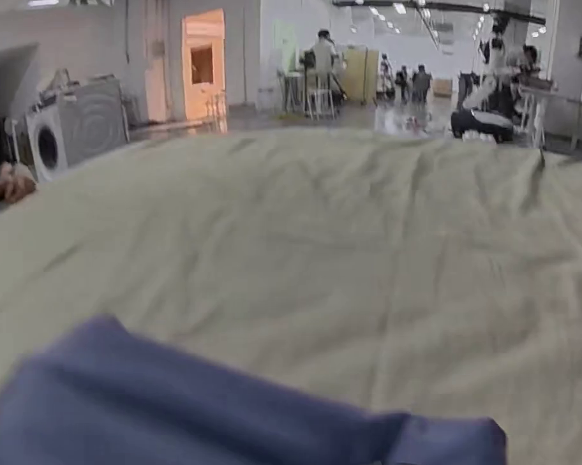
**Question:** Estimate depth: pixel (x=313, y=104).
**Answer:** Maybe 569 centimetres.

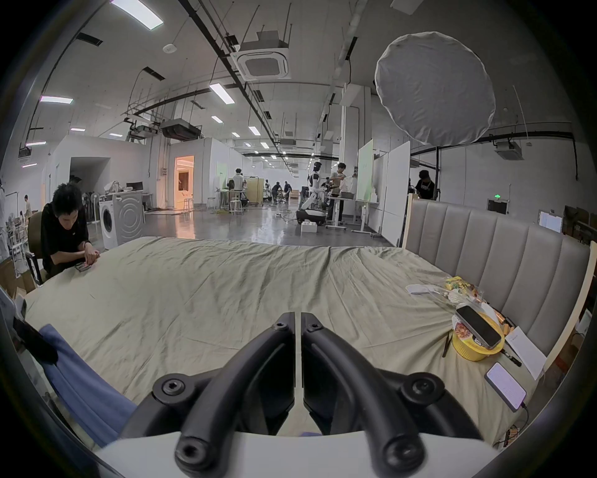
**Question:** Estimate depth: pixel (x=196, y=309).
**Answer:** Maybe 42 centimetres.

